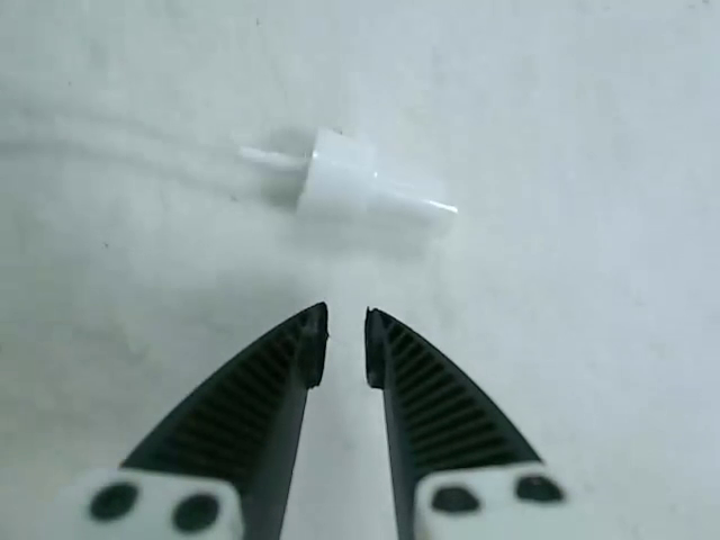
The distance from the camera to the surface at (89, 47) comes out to 0.14 metres.
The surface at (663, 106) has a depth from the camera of 0.17 metres.
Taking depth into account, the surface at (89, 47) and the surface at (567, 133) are 0.14 metres apart.
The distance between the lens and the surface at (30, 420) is 0.15 metres.
